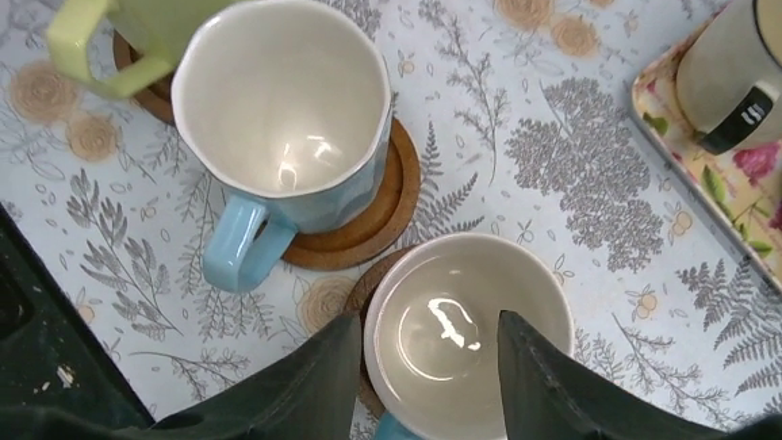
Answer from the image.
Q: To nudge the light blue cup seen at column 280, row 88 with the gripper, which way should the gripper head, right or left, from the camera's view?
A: left
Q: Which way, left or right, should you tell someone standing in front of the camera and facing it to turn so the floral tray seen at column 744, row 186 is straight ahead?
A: left
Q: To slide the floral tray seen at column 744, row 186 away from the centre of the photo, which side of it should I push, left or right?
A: left
